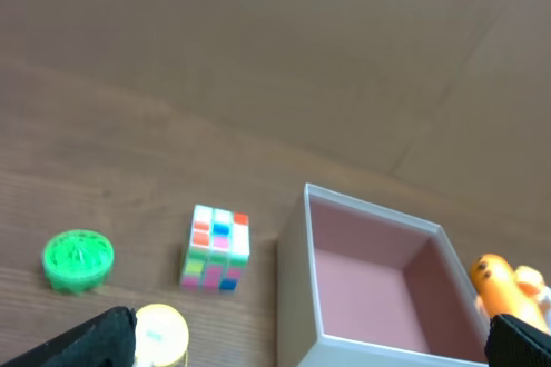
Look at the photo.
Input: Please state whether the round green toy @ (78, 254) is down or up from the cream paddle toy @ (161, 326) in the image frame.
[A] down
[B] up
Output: [B]
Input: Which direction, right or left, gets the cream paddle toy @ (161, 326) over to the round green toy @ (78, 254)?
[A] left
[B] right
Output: [A]
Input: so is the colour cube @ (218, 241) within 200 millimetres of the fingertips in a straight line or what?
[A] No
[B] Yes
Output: [A]
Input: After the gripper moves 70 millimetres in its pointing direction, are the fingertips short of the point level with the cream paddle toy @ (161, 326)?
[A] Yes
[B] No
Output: [A]
